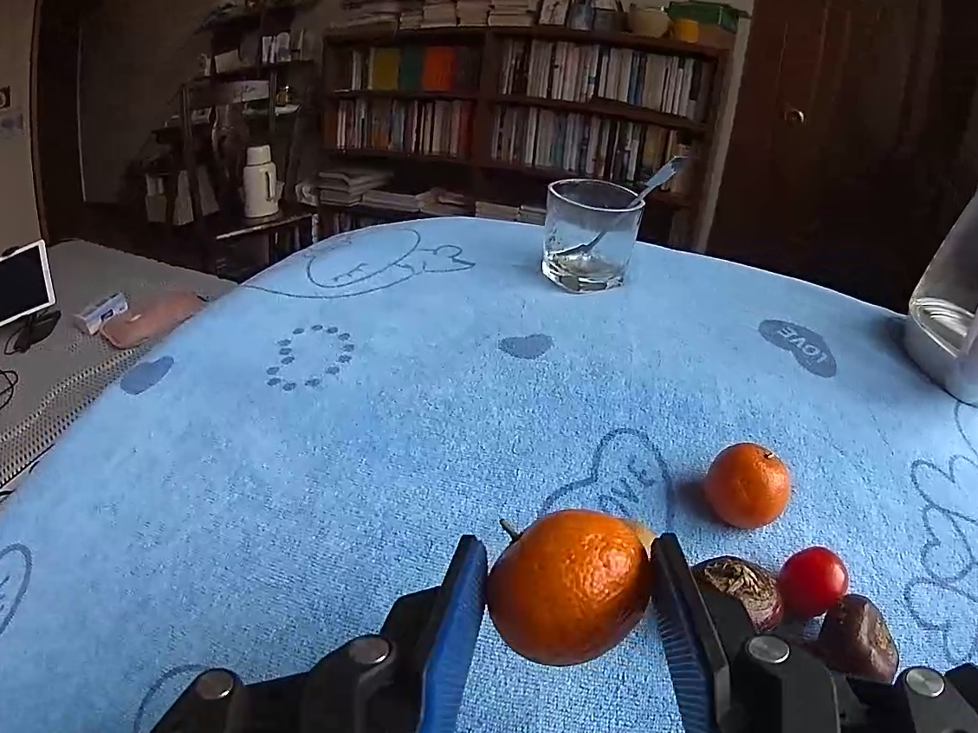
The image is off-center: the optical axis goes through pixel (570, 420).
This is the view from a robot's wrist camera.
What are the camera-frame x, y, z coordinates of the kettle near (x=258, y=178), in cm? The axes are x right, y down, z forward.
[-104.6, -78.9, 145.8]
